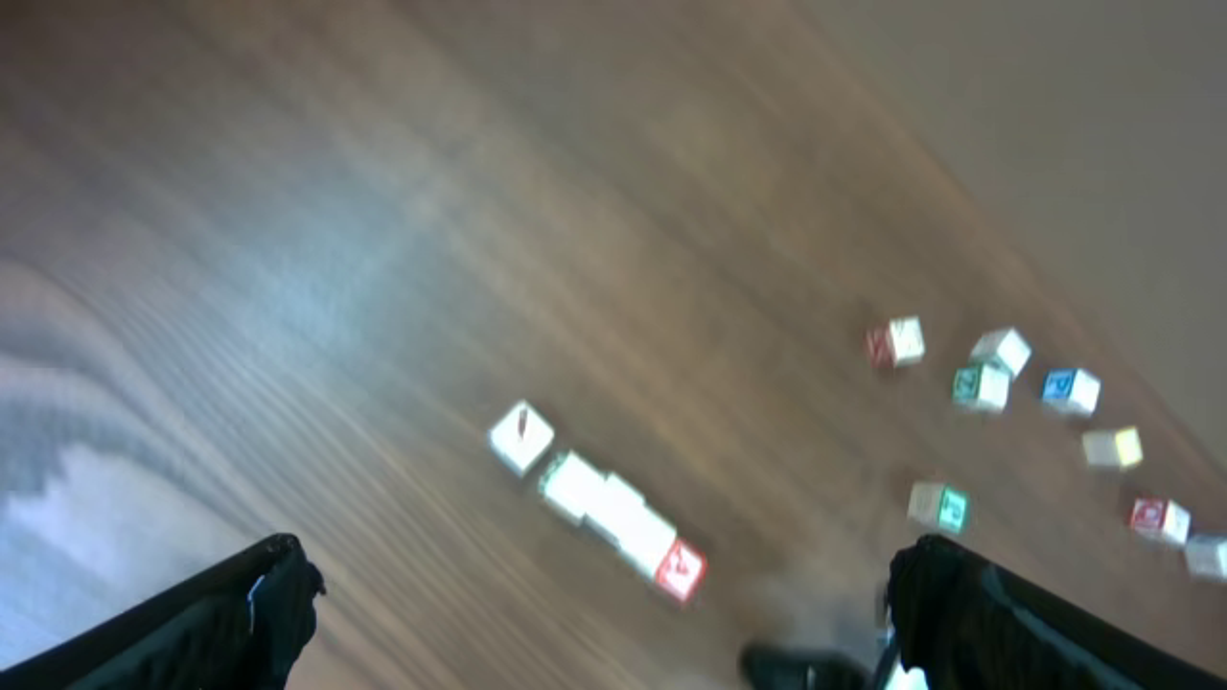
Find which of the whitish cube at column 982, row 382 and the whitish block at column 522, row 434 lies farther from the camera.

whitish cube

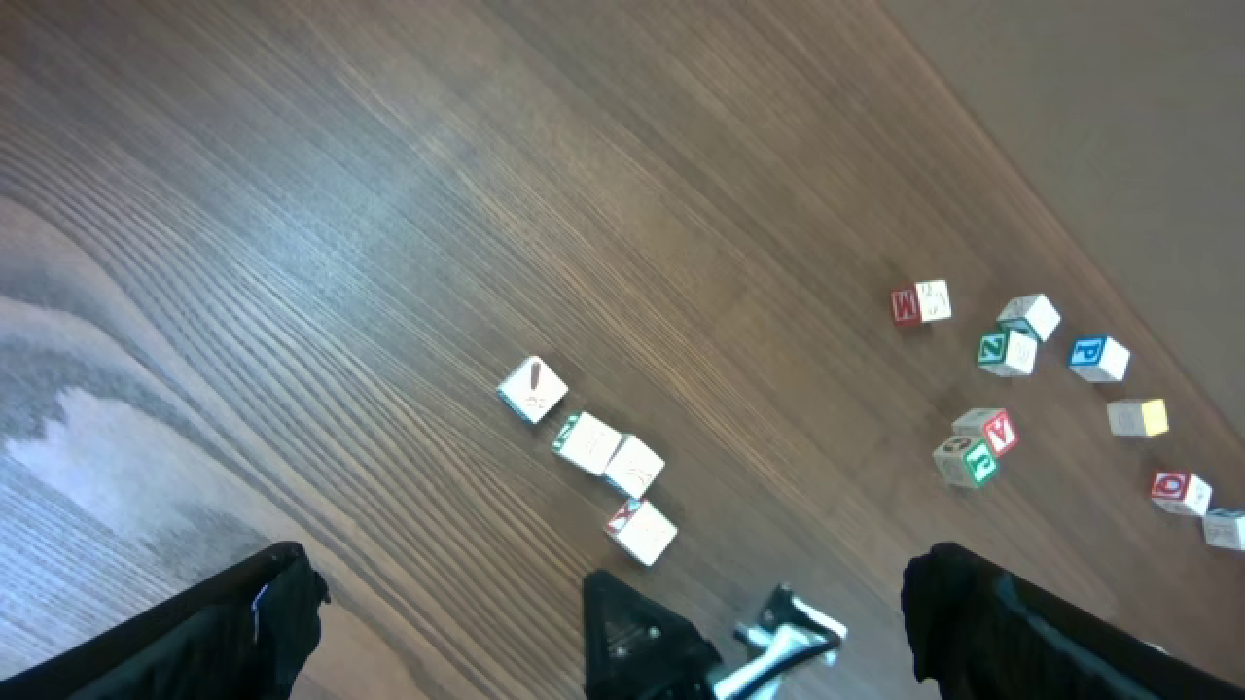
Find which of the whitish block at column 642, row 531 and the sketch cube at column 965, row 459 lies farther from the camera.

sketch cube

